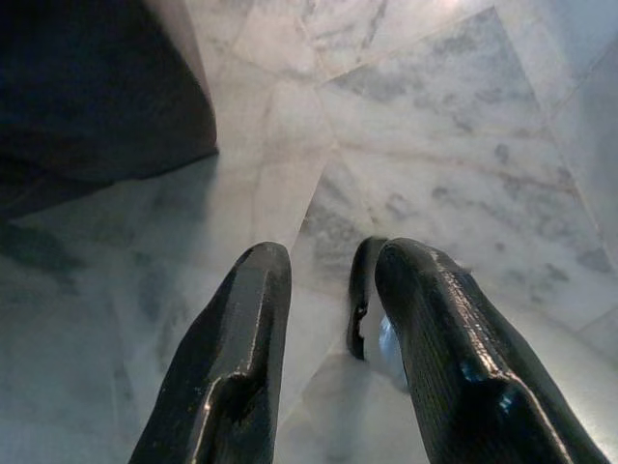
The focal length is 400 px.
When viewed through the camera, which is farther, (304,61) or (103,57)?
(304,61)

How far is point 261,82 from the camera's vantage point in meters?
0.65

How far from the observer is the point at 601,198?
0.62 meters

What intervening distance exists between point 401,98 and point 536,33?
0.24 metres

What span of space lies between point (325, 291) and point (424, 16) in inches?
18.64

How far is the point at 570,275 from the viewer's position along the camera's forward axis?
2.048ft

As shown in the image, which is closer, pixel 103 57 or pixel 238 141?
pixel 103 57

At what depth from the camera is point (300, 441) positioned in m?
0.64

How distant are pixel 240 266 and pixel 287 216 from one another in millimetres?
564

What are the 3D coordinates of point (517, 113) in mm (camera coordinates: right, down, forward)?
(328, -189, 625)

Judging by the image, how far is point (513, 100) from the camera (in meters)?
0.63

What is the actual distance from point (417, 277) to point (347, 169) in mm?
574

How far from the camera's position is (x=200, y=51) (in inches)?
25.93

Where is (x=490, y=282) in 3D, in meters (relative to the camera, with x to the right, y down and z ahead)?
(0.285, 0.082, 0.630)

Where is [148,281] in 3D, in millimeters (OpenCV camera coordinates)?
(-277, 84, 659)

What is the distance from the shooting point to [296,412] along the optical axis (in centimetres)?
63.7

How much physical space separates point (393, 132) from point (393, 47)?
5.48 inches

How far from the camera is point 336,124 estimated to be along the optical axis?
64.2cm

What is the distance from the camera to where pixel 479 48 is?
62.8 centimetres

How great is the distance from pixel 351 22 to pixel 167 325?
586mm

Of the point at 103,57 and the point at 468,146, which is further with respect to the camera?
the point at 468,146
